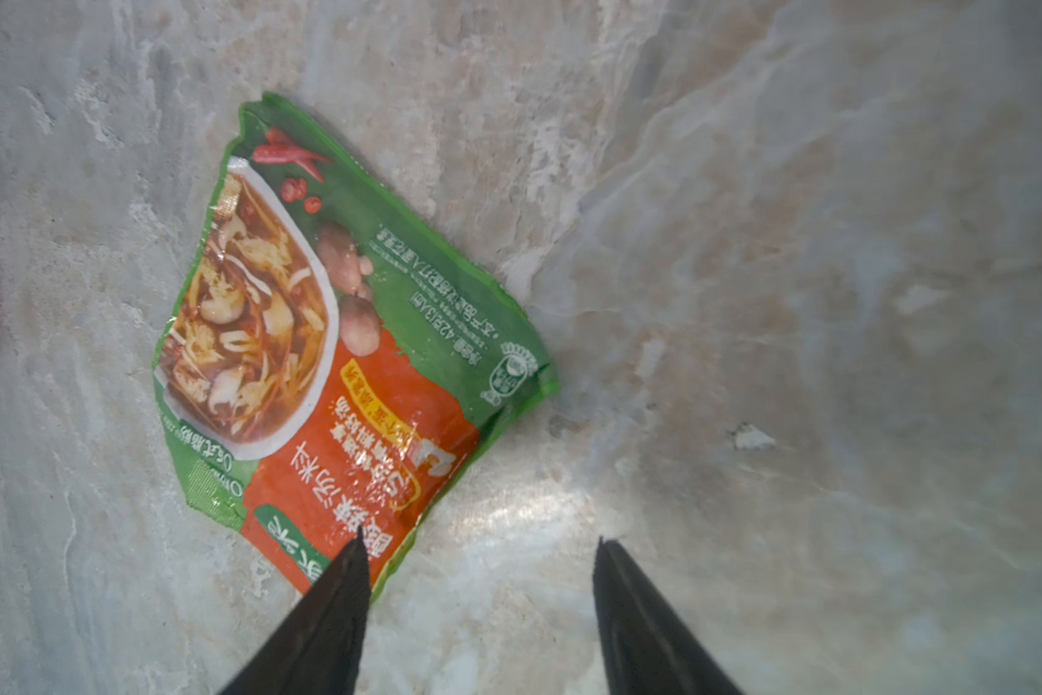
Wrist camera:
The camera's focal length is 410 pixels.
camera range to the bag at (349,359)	123 mm
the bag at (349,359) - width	114 mm
